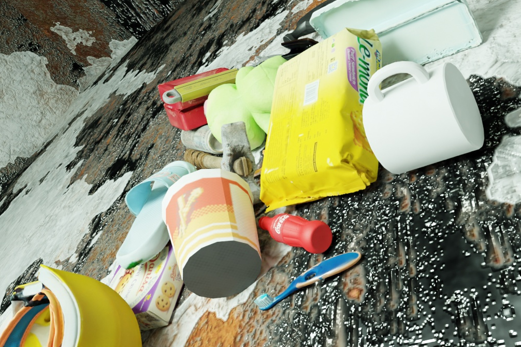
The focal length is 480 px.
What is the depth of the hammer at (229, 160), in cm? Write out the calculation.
Edges: (181, 132), (259, 201)
Real span across the line of sight: about 17.5 cm
Span in pixels = sqrt((259 - 181)^2 + (201 - 132)^2) = 104 px
Depth = focal length * real span / span in pixels = 480 * 17.5 / 104 = 80.8 cm
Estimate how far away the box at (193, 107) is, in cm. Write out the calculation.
Edges: (158, 89), (228, 70)
Real span across the line of sight: about 14.7 cm
Span in pixels = sqrt((228 - 158)^2 + (89 - 70)^2) = 73 px
Depth = focal length * real span / span in pixels = 480 * 14.7 / 73 = 96.7 cm
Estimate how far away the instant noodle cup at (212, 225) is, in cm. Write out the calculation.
Edges: (211, 168), (211, 298)
Real span across the line of sight: about 16.3 cm
Span in pixels = 298 - 168 = 130 px
Depth = focal length * real span / span in pixels = 480 * 16.3 / 130 = 60.2 cm
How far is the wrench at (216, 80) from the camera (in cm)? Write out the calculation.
Edges: (162, 98), (285, 60)
Real span across the line of sight: about 24.2 cm
Span in pixels = sqrt((285 - 162)^2 + (98 - 60)^2) = 129 px
Depth = focal length * real span / span in pixels = 480 * 24.2 / 129 = 90.0 cm
